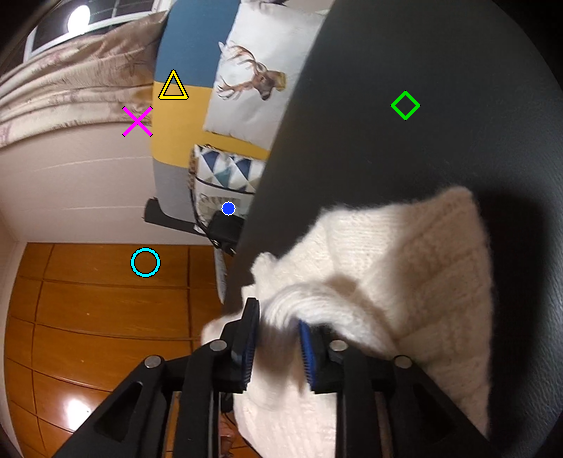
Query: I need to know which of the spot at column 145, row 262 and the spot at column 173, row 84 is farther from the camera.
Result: the spot at column 145, row 262
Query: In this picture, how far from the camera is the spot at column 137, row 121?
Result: 756 millimetres
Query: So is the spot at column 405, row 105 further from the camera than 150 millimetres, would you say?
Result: no
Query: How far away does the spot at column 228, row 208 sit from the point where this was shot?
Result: 883 millimetres
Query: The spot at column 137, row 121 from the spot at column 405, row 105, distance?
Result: 1134 millimetres
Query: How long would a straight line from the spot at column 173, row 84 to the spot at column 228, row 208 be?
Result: 573 millimetres
